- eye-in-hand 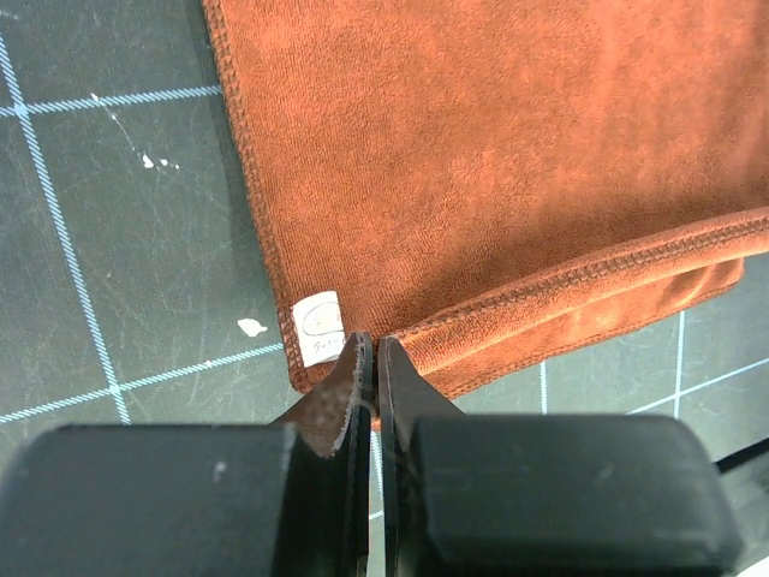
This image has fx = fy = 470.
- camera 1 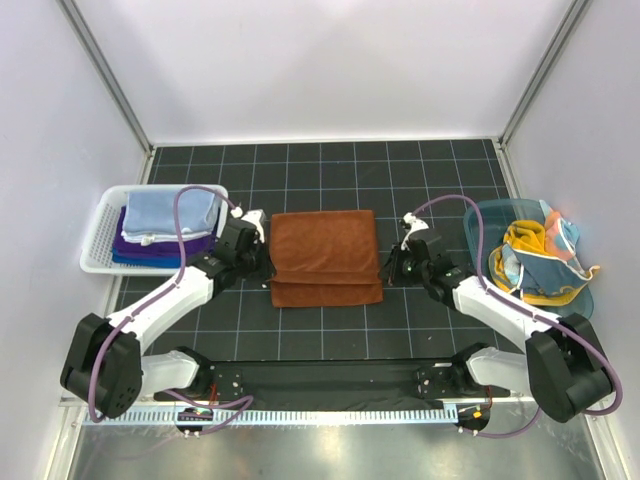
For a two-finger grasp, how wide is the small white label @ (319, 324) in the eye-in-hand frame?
0.019 m.
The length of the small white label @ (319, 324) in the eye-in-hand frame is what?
0.029 m.
